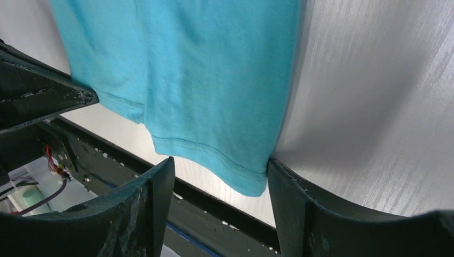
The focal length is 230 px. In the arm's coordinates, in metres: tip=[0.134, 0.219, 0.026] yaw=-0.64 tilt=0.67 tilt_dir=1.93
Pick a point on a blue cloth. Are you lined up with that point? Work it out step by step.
Blue cloth: at (183, 61)
Where the gripper would land if it went straight down: (227, 155)
Offset right in the picture ≈ -0.034 m
Offset up in the picture ≈ 0.057 m
Picture right, in the arm's axes = (cos(yaw), sin(yaw)) = (cos(-0.64), sin(-0.64)) = (0.802, -0.597)
Picture up, in the arm's axes = (-sin(yaw), cos(yaw)) = (0.597, 0.802)
Move = offset right × picture right + offset up × picture up = -0.034 × (0.802, -0.597) + 0.057 × (0.597, 0.802) = (0.007, 0.066) m
Target = tip + move = (0.134, 0.219) + (0.007, 0.066) = (0.141, 0.285) m
Distance to move = √(0.007² + 0.066²) = 0.066 m
Lined up (within 0.02 m)? 0.066 ≥ 0.02, so no
